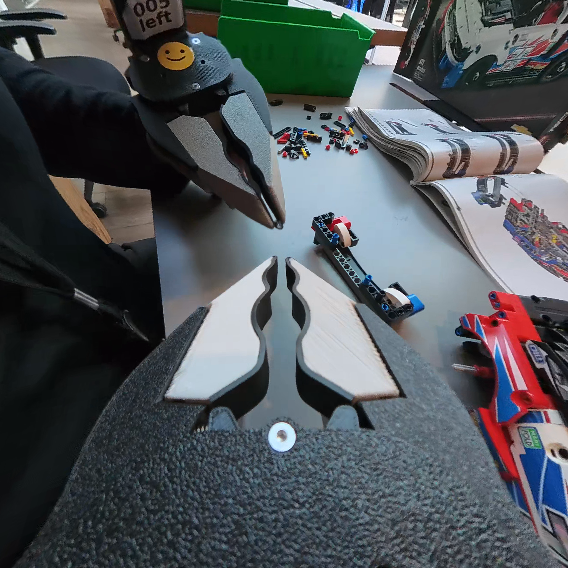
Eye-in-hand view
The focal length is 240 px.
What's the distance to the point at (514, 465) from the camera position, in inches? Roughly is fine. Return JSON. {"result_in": 5}
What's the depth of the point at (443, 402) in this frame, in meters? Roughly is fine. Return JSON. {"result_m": 0.06}
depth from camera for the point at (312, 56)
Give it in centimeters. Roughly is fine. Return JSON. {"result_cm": 45}
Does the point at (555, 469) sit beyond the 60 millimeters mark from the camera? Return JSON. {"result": true}
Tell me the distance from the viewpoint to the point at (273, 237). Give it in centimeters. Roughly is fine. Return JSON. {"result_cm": 25}
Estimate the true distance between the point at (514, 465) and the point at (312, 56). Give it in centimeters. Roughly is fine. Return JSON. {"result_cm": 62}
